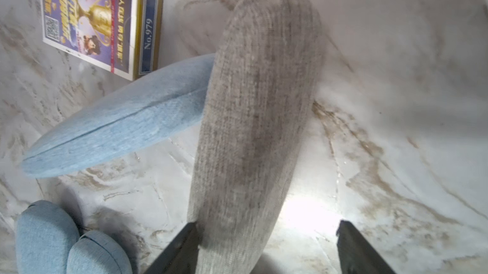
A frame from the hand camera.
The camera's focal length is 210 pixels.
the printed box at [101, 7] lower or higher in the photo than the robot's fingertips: higher
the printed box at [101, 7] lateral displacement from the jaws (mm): left: 108
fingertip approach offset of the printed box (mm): 86
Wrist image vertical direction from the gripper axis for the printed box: up
